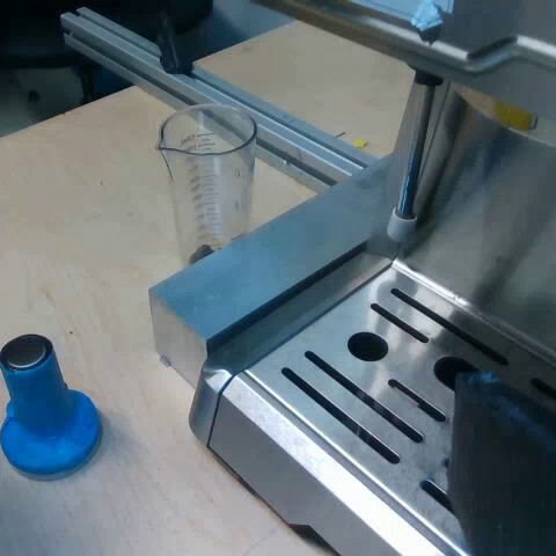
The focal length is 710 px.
Let's figure out how wide the blue tamper at column 44, row 408 is.
4.4cm
depth of the blue tamper at column 44, row 408
33.9cm
